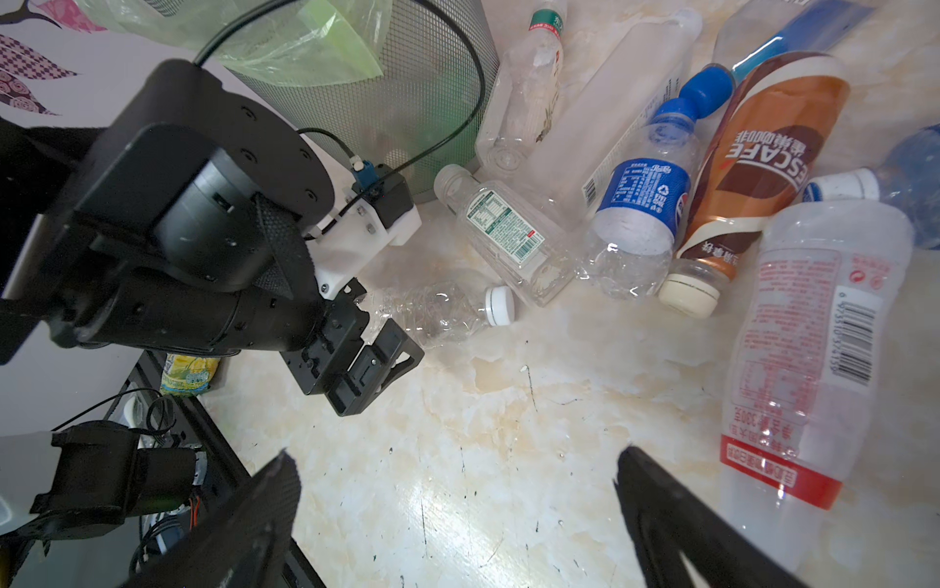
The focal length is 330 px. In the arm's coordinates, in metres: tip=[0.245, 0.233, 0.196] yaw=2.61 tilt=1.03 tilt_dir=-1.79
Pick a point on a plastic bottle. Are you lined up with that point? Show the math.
Plastic bottle: pixel (834, 258)
Going straight down, the gripper lands at: (567, 465)
Gap right in the image ≈ 0.156 m
Gap up in the image ≈ 0.086 m
Image right, in the arm's axes = (cos(yaw), sin(yaw)) = (cos(2.61), sin(2.61)) = (-0.862, 0.507)
Image up, in the arm's axes = (-sin(yaw), cos(yaw)) = (-0.507, -0.862)
Move = gap right · image right + gap up · image up = 0.156 · (-0.862, 0.507) + 0.086 · (-0.507, -0.862) = (-0.178, 0.005) m
New position = tip + move = (0.245, 0.233) + (-0.178, 0.005) = (0.067, 0.238) m
Length of the move = √((-0.178)² + 0.005²) = 0.178 m
Lined up (within 0.02 m)? 0.178 ≥ 0.02, so no
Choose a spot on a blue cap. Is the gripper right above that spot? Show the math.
Blue cap: pixel (710, 88)
Going straight down, the gripper lands at: (567, 465)
Gap right in the image ≈ 0.152 m
Gap up in the image ≈ 0.235 m
Image right, in the arm's axes = (cos(yaw), sin(yaw)) = (cos(2.61), sin(2.61)) = (-0.862, 0.507)
Image up, in the arm's axes = (-sin(yaw), cos(yaw)) = (-0.507, -0.862)
Move = gap right · image right + gap up · image up = 0.152 · (-0.862, 0.507) + 0.235 · (-0.507, -0.862) = (-0.250, -0.126) m
New position = tip + move = (0.245, 0.233) + (-0.250, -0.126) = (-0.005, 0.107) m
Length of the move = √((-0.250)² + (-0.126)²) = 0.280 m
Lined up (within 0.02 m)? 0.280 ≥ 0.02, so no
